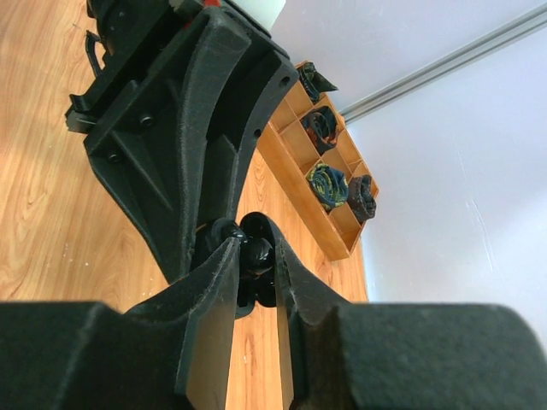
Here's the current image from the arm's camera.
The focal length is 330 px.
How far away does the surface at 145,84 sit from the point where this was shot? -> About 14.5cm.
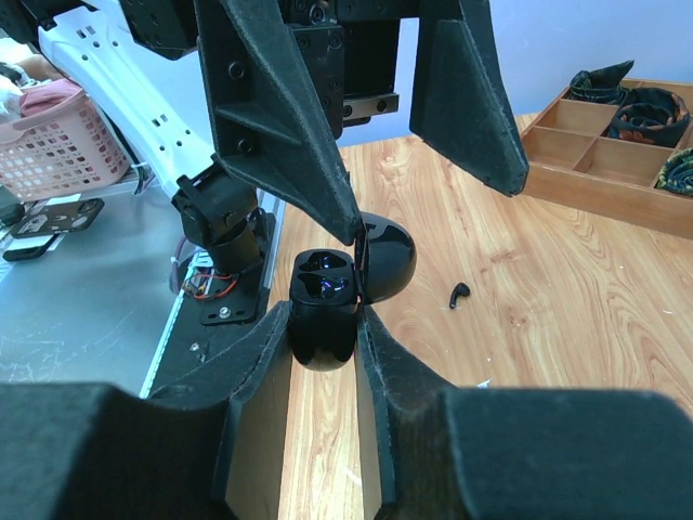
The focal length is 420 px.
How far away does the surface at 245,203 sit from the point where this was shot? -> About 47.7cm.
